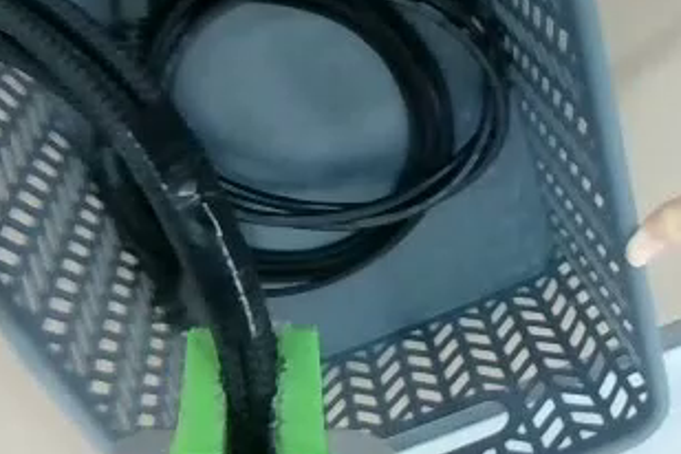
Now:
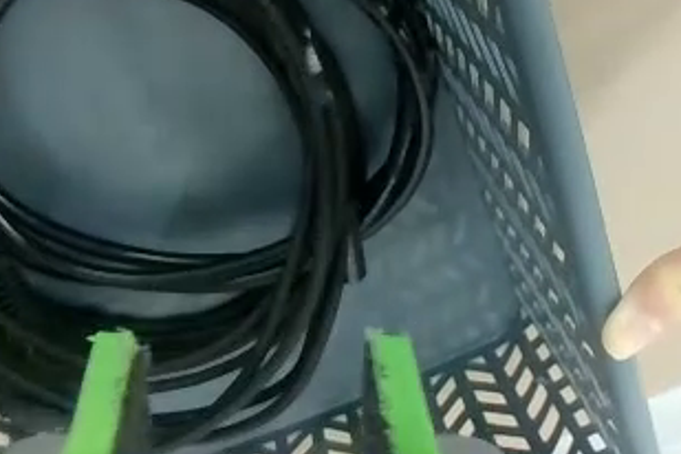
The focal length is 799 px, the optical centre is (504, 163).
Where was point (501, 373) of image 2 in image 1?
[541, 299]
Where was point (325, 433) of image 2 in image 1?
[404, 343]
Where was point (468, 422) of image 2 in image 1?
[516, 333]
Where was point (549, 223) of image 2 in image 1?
[594, 180]
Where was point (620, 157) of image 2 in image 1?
[635, 140]
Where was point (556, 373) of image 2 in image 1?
[583, 297]
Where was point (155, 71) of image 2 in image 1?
[304, 70]
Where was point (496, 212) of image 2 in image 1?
[547, 177]
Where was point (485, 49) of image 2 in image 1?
[557, 72]
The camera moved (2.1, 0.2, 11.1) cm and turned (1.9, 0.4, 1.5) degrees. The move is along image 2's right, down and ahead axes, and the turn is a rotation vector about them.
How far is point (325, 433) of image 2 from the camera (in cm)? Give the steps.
Match in image 1: (404, 343)
Lens distortion: too large to triangulate
Depth by eye ≈ 32.4 cm
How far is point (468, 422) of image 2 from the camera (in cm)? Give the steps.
Match in image 1: (516, 333)
Lens distortion: too large to triangulate
Depth by eye ≈ 31.1 cm
